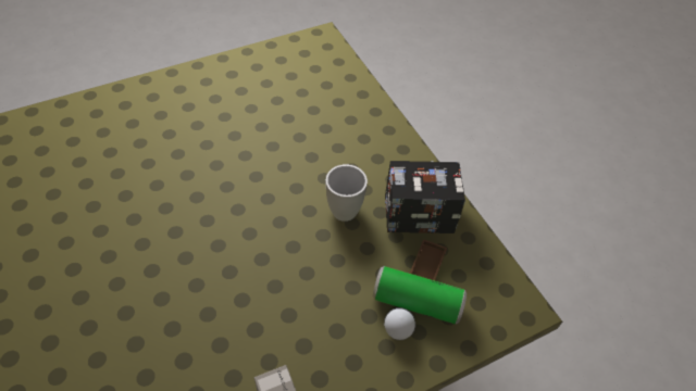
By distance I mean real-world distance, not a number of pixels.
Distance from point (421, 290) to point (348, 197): 18.4 cm
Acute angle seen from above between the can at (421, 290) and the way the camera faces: 76 deg
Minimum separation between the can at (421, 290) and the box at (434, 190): 8.6 cm
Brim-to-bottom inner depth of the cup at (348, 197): 8.2 cm
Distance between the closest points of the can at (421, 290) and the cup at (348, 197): 11.0 cm
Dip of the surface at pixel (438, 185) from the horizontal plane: 0 deg
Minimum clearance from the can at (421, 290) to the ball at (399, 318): 0.5 cm
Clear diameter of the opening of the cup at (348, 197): 6.0 cm
